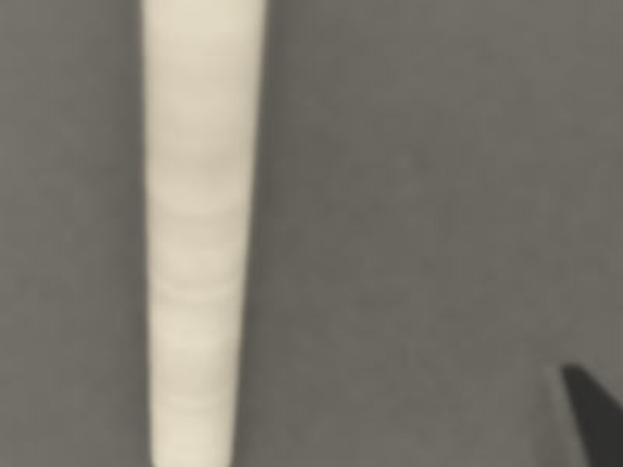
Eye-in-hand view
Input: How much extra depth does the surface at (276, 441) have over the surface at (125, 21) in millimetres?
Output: Approximately 41 mm.
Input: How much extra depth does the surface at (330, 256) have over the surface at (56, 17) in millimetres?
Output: Approximately 20 mm.
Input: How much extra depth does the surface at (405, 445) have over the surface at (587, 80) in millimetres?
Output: Approximately 36 mm.
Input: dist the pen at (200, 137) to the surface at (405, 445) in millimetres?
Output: Approximately 61 mm.
